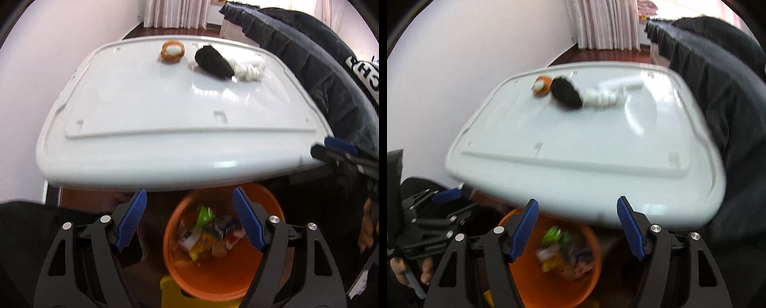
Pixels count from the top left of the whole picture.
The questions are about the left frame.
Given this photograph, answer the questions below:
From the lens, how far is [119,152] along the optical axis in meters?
0.17

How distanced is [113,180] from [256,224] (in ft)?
0.51

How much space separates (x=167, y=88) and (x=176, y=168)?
0.481 feet

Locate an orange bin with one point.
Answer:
(213,284)

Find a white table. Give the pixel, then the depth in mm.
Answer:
(154,106), 209 mm

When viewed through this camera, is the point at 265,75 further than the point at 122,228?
Yes

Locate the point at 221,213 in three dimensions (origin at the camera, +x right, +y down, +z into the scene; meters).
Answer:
(0.098, 0.187, 0.422)

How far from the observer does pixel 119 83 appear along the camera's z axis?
23.1cm

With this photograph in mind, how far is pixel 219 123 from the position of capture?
0.21 m

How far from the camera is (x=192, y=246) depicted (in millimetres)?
359

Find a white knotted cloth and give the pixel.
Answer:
(249, 70)

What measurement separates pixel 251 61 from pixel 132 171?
38.1 centimetres

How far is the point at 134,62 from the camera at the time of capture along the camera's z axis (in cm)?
26.9

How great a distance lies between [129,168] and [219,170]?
10.8 centimetres

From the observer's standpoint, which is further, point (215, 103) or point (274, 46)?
point (274, 46)

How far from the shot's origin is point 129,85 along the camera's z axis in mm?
229

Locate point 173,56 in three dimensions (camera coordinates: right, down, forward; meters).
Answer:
(-0.035, -0.210, 0.263)

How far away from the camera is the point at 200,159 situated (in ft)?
0.58

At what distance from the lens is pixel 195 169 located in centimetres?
17.0

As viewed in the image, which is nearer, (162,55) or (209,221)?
(162,55)

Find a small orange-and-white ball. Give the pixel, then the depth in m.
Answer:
(172, 51), 0.251 m
